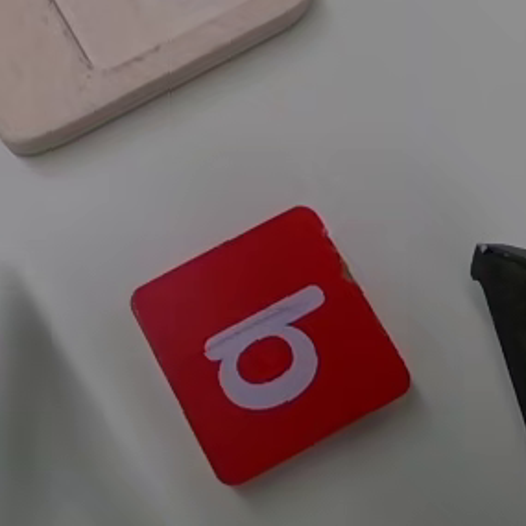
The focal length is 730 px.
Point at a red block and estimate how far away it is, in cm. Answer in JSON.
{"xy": [274, 351], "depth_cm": 10.0}
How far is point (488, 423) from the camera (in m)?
0.106
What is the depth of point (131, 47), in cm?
13.1
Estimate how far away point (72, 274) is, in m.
0.123
